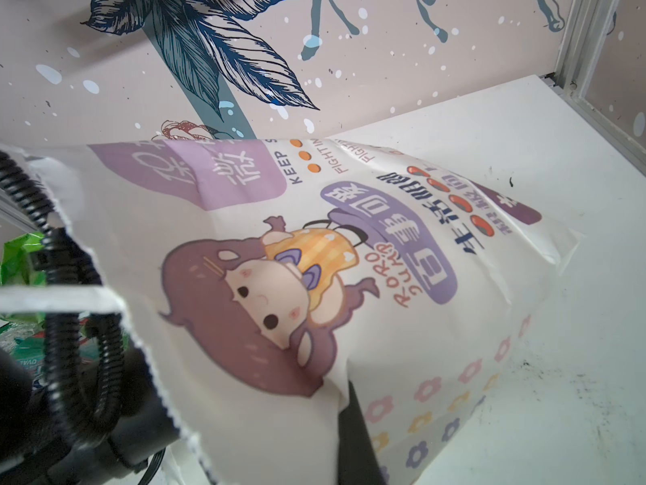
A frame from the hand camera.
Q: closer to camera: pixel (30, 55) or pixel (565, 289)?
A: pixel (565, 289)
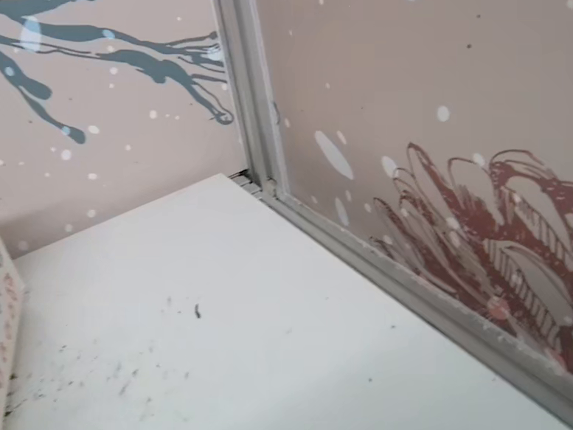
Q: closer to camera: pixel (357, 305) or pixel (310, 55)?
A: pixel (357, 305)
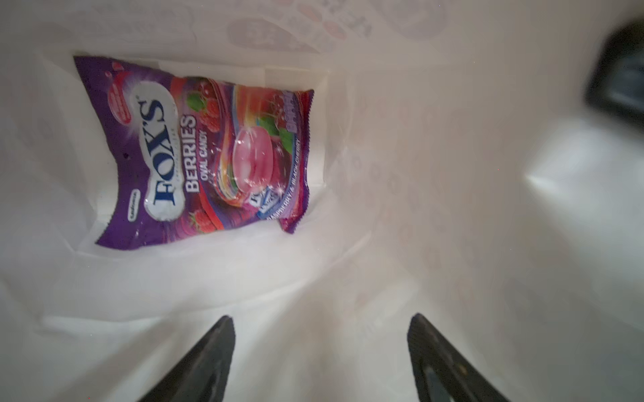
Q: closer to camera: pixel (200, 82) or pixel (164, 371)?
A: pixel (164, 371)
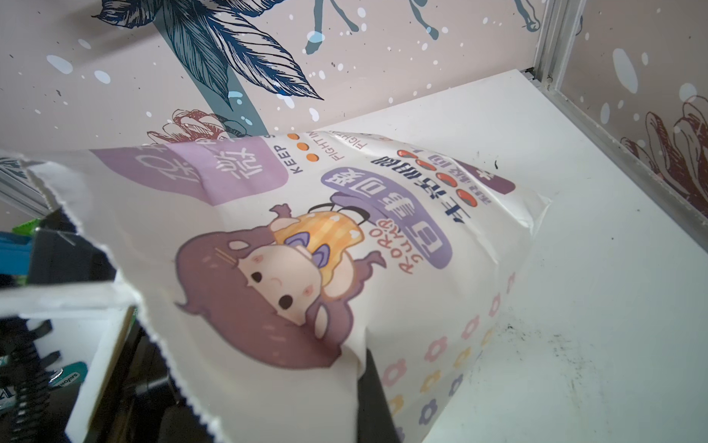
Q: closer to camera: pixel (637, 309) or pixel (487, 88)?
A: pixel (637, 309)
